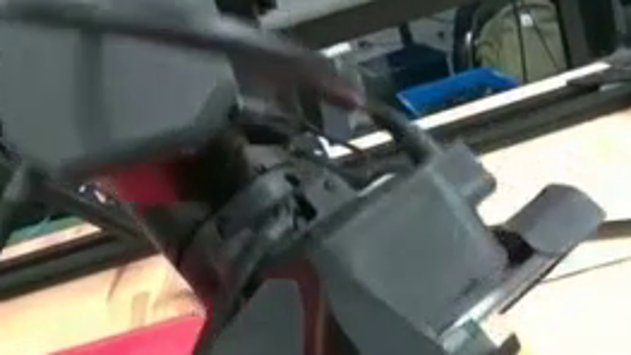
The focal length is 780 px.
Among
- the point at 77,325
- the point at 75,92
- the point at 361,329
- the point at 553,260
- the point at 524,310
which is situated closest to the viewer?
the point at 361,329

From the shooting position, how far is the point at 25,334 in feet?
2.157

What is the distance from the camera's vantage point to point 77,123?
18.6 centimetres

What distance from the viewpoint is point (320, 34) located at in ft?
3.434

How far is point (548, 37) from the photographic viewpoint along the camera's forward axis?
285.6 centimetres

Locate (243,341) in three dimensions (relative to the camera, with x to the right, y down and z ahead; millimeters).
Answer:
(-8, 17, 82)

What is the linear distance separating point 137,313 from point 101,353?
0.090 meters

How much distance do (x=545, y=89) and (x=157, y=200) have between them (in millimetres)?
761

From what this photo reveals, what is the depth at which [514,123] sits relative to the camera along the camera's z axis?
78.7cm

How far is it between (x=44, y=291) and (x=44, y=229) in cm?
18.1

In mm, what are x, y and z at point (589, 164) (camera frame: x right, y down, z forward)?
(223, -11, 674)

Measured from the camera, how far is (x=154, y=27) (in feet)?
0.615

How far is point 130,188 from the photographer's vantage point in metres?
0.218

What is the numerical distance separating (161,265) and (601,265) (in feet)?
1.274

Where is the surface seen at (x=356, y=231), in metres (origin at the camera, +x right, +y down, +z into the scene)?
(0.009, 0.013, 0.197)

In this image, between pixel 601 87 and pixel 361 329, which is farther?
pixel 601 87

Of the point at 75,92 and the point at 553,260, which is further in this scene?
the point at 553,260

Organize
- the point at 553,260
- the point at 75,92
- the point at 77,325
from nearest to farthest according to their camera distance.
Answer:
the point at 75,92 → the point at 553,260 → the point at 77,325

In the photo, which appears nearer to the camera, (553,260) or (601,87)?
(553,260)

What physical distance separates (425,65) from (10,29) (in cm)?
326.8

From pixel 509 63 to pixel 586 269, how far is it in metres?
2.694

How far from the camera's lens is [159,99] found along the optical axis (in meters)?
0.189

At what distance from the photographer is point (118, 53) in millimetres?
189
